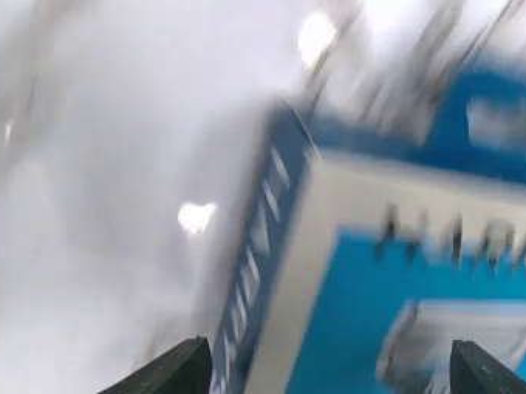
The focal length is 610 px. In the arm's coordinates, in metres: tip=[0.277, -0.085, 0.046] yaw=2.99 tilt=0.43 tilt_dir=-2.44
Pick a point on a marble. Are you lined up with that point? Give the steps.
Marble: at (122, 39)
Where the gripper would land: (329, 354)
Offset right in the image ≈ -0.036 m
Offset up in the image ≈ 0.070 m
Image right, in the arm's axes = (cos(yaw), sin(yaw)) = (cos(2.99), sin(2.99)) = (-0.989, 0.151)
Image up, in the arm's axes = (-sin(yaw), cos(yaw)) = (-0.151, -0.989)
Move = offset right · image right + offset up · image up = -0.036 · (-0.989, 0.151) + 0.070 · (-0.151, -0.989) = (0.025, -0.075) m
Goal = tip + move = (0.277, -0.085) + (0.025, -0.075) = (0.302, -0.160) m
Distance to move = √(0.025² + (-0.075)²) = 0.079 m
Lined up (within 0.02 m)? 0.079 ≥ 0.02, so no
